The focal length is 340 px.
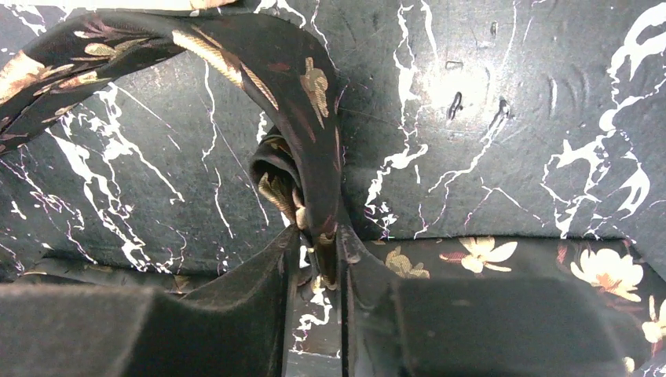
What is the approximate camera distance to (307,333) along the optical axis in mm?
278

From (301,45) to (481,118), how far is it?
88mm

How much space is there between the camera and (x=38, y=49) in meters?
0.114

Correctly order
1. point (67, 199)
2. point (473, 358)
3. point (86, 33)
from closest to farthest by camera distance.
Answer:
point (473, 358)
point (86, 33)
point (67, 199)

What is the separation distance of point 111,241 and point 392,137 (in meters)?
0.216

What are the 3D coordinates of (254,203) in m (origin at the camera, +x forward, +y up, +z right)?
(0.206, -0.007, -0.048)

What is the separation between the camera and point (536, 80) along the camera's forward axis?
145 millimetres

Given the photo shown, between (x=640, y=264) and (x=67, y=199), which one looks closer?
(x=640, y=264)

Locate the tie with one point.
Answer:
(306, 103)

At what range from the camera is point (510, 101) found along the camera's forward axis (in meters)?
0.151

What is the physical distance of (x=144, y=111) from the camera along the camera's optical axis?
0.591 feet

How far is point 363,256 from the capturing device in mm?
104

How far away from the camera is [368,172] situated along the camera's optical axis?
0.183 m

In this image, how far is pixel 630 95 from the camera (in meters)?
0.143

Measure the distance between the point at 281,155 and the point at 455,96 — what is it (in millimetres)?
83

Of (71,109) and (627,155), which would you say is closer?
(627,155)

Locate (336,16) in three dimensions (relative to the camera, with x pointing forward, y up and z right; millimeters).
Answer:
(141, 73, 1)

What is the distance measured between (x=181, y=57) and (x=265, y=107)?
3.43 inches
